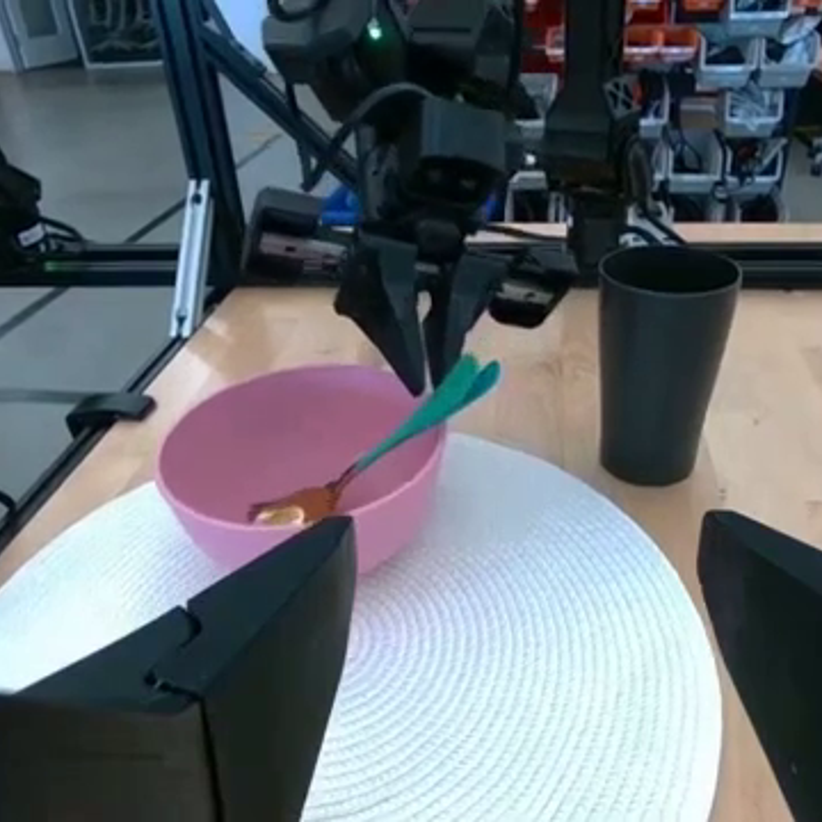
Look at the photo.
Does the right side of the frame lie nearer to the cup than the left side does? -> yes
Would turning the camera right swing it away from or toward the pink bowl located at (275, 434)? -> away from
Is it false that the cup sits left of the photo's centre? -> yes
